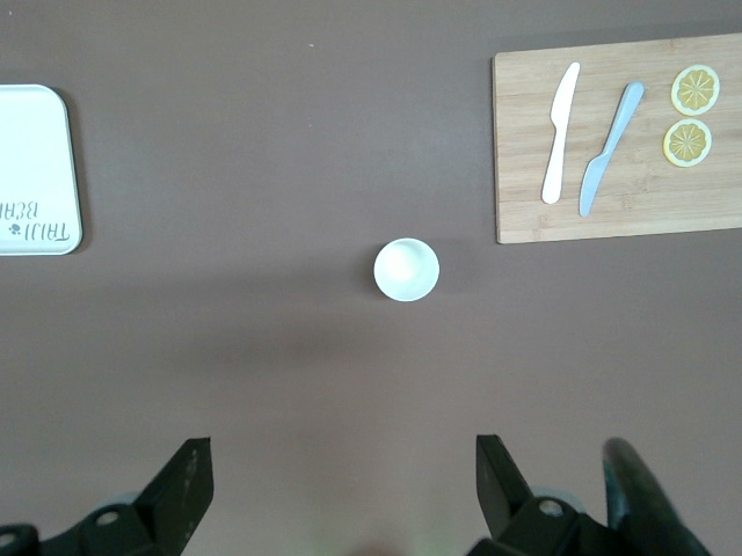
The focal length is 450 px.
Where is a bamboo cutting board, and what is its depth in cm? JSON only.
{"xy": [522, 185], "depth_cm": 57.8}
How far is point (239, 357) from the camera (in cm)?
63.9
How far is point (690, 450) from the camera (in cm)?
64.6
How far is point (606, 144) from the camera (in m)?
0.564
